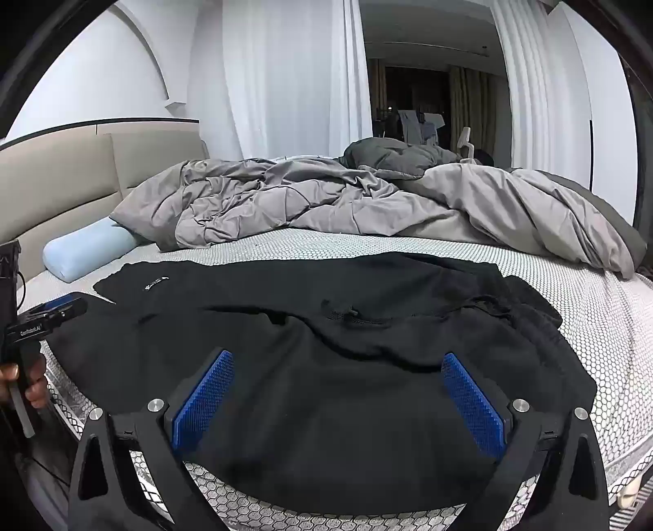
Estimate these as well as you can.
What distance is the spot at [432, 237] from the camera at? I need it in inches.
24.1 in
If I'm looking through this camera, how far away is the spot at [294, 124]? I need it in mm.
1757 mm
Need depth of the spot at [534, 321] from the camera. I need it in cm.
18.2 cm
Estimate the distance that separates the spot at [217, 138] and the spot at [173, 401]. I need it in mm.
2483 mm
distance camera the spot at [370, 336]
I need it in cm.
22.9 cm
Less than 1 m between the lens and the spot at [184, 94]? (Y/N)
N
